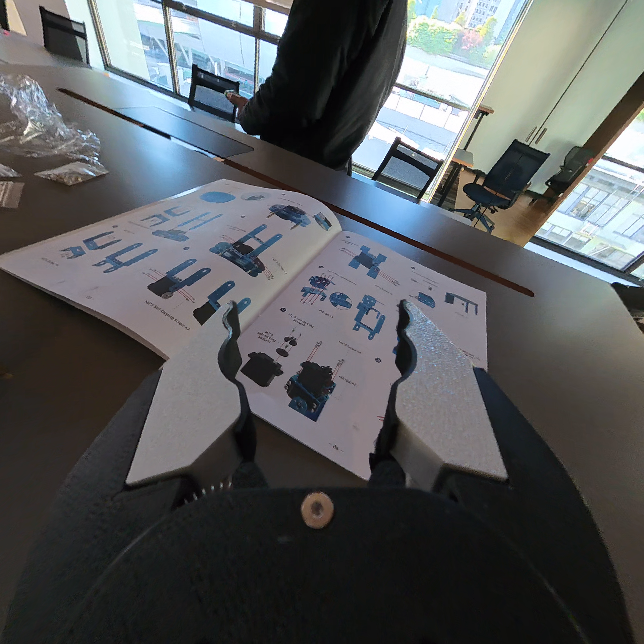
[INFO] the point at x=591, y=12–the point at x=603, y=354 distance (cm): 345
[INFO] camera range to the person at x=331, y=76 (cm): 70
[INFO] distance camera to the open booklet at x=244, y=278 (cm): 24
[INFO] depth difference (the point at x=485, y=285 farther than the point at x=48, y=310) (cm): 17
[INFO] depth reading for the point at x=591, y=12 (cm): 207
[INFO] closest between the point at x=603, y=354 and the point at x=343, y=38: point at x=603, y=354
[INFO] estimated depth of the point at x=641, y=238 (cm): 267
